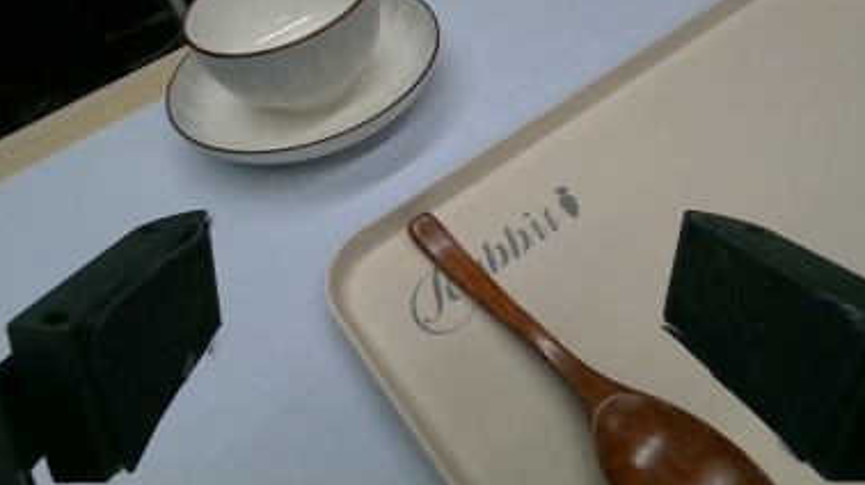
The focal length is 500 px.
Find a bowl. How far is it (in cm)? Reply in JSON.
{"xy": [280, 26], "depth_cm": 32.5}
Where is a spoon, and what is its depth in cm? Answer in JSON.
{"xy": [671, 465], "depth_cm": 15.4}
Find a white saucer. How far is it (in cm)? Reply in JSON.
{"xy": [243, 133], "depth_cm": 31.6}
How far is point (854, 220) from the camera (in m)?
0.211
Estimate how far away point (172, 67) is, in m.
0.441
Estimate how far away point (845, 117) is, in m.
0.244
